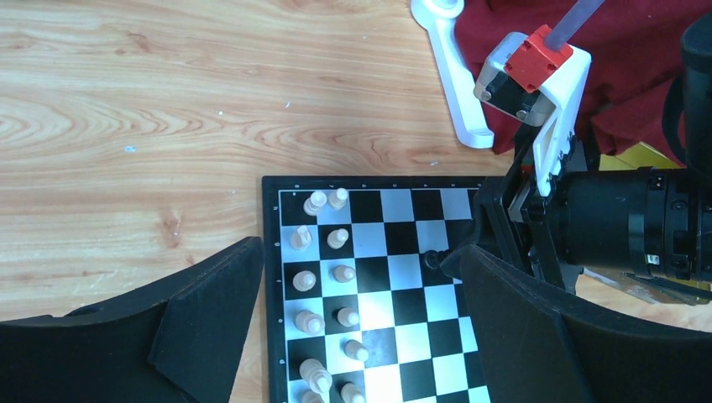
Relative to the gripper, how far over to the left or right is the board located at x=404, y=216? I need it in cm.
right: 4
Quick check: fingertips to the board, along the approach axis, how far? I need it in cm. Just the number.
14
